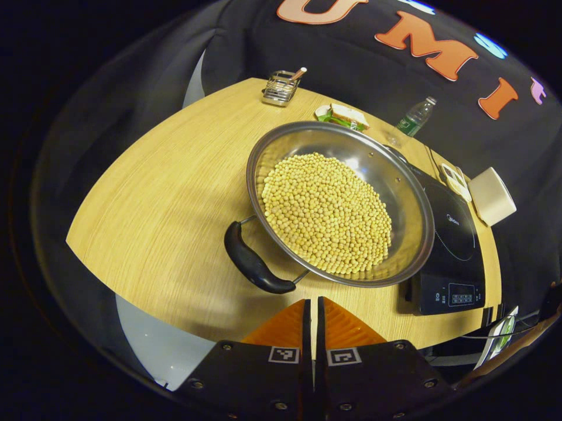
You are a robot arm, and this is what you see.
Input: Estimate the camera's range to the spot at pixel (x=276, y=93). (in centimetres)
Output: 39.2
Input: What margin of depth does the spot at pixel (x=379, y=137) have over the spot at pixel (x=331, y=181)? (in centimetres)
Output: 19.6
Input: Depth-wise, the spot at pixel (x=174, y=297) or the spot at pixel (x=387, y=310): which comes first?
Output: spot at pixel (x=174, y=297)
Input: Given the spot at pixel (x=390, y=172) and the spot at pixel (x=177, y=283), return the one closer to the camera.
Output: spot at pixel (x=177, y=283)
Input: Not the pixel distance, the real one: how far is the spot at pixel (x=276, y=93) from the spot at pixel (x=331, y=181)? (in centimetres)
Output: 32.7
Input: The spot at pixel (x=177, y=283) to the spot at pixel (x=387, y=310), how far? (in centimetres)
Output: 26.6
